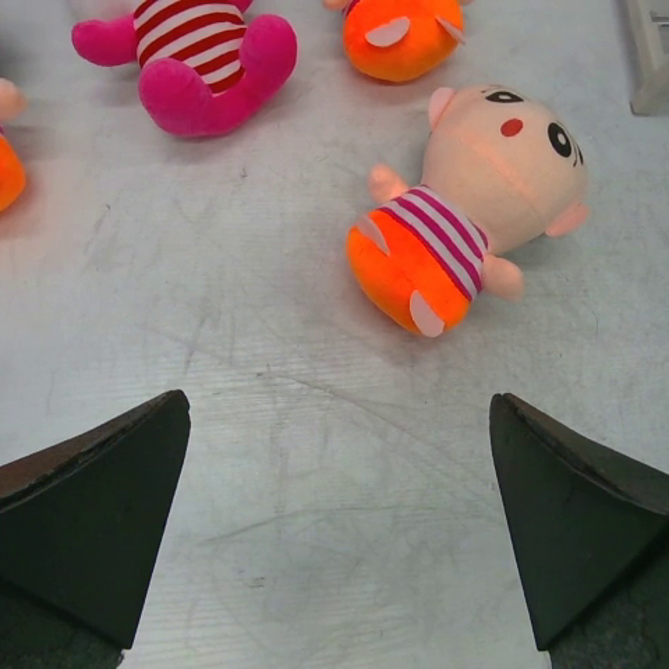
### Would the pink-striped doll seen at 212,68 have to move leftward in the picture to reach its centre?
no

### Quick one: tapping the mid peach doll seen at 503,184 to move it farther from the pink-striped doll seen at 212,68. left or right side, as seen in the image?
left

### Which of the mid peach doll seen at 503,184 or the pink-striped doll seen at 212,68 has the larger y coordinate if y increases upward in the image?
the pink-striped doll

